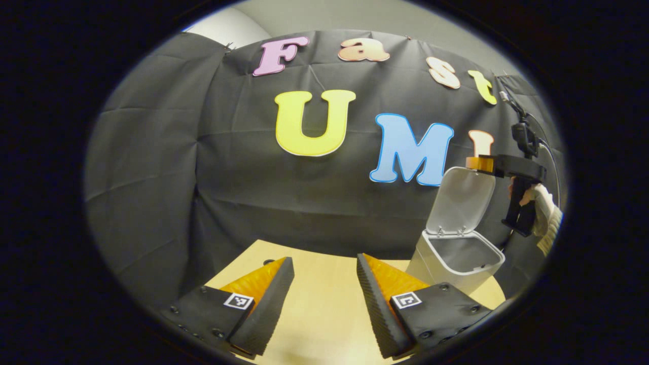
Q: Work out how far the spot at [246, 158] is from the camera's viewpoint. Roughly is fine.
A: About 0.72 m.
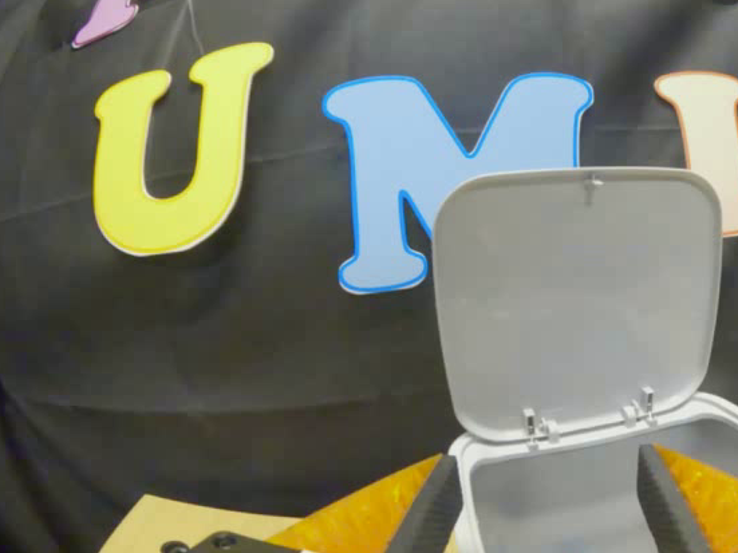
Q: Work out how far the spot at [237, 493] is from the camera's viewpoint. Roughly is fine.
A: About 0.66 m.
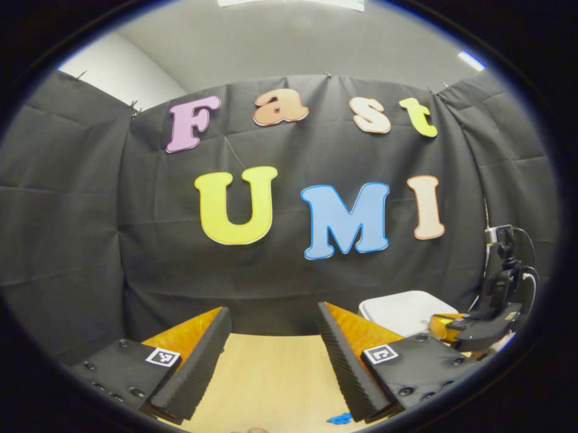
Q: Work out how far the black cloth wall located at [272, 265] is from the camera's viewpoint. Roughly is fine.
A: About 0.77 m.
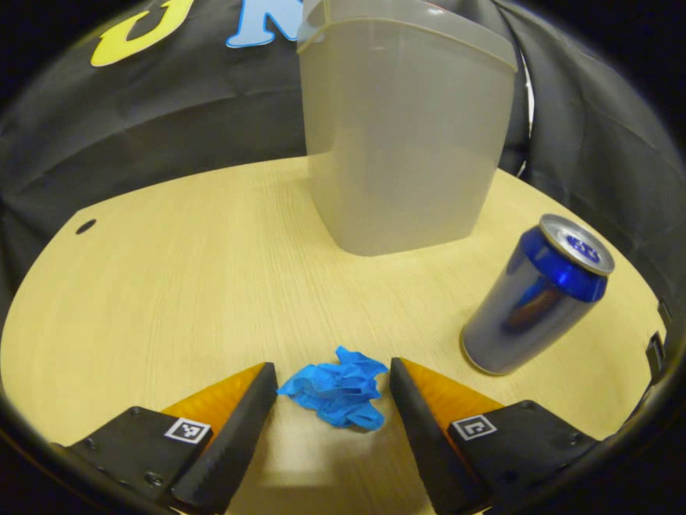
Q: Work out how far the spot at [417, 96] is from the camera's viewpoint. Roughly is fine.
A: About 0.16 m.
